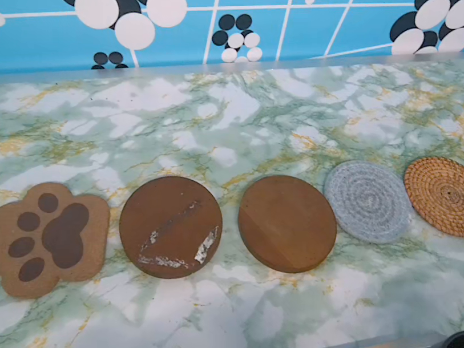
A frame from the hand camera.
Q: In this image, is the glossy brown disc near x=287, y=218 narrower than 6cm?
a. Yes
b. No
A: b
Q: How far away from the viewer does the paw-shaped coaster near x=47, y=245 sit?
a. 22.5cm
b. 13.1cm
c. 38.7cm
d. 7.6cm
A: c
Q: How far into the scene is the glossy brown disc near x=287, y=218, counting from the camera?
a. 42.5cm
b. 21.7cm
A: a
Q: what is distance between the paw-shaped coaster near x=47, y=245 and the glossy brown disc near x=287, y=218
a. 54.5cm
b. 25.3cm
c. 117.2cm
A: b
